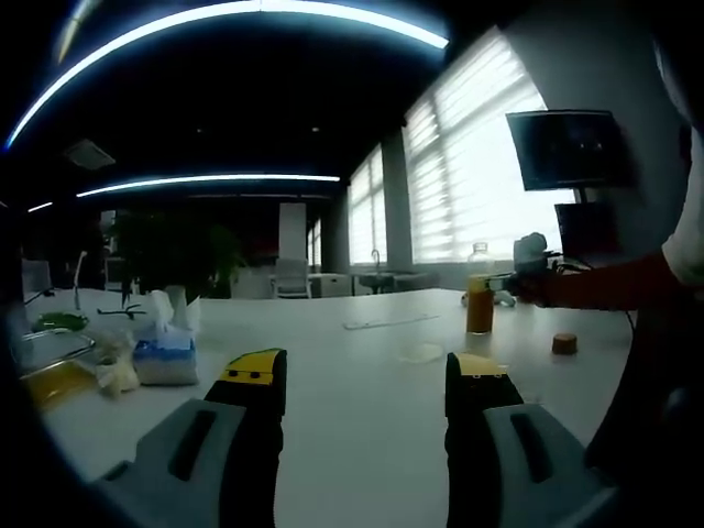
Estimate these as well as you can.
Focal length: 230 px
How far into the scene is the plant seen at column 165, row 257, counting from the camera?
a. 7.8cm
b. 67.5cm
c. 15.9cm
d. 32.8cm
d
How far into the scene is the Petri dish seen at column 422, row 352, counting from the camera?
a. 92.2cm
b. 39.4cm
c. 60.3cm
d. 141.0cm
b
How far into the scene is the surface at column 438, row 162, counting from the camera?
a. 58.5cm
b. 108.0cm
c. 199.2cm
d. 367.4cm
c
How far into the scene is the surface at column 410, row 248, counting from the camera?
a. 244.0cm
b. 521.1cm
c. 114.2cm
a
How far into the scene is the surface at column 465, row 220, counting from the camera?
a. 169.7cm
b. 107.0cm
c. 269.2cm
a
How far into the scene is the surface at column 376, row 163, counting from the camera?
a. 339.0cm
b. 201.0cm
a
